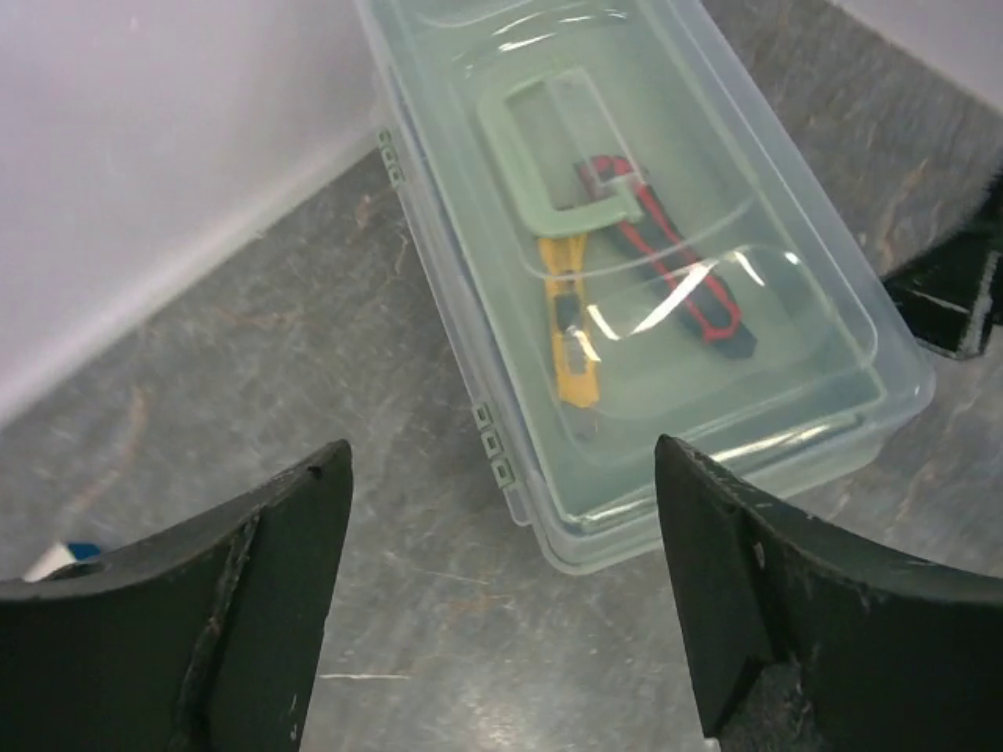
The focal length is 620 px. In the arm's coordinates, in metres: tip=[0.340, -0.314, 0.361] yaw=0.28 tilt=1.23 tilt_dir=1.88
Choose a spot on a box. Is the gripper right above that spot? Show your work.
Box: at (646, 270)
Going straight down, the gripper lands at: (553, 562)
Offset right in the image ≈ 0.063 m
Offset up in the image ≈ 0.146 m
Image right, in the arm's axes = (cos(yaw), sin(yaw)) = (cos(0.28), sin(0.28)) = (0.961, 0.276)
Image up, in the arm's axes = (-sin(yaw), cos(yaw)) = (-0.276, 0.961)
Move = offset right × image right + offset up × image up = 0.063 × (0.961, 0.276) + 0.146 × (-0.276, 0.961) = (0.020, 0.158) m
New position = tip + move = (0.340, -0.314) + (0.020, 0.158) = (0.360, -0.156) m
Distance to move = √(0.020² + 0.158²) = 0.159 m
Lined up (within 0.02 m)? 0.159 ≥ 0.02, so no
